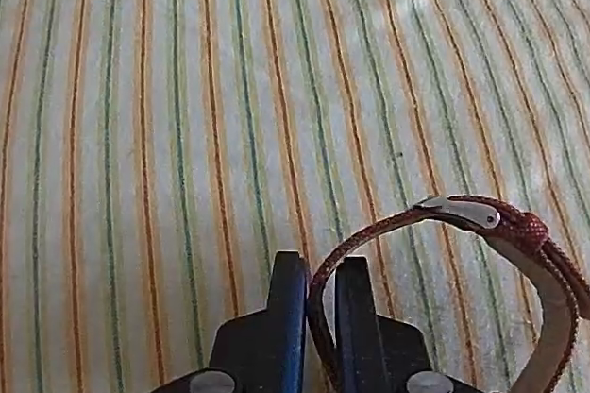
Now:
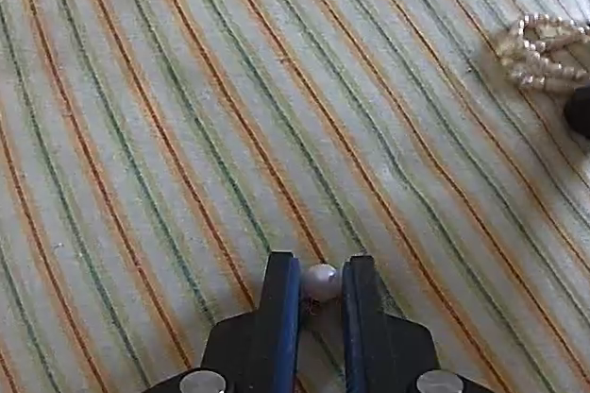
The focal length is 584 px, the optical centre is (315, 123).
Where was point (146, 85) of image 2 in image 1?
out of view
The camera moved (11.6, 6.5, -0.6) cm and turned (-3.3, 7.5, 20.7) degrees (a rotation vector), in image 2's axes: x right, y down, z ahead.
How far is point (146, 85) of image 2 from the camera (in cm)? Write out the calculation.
In image 1: out of view, so can't triangulate
Depth by eye ~ 14.1 cm
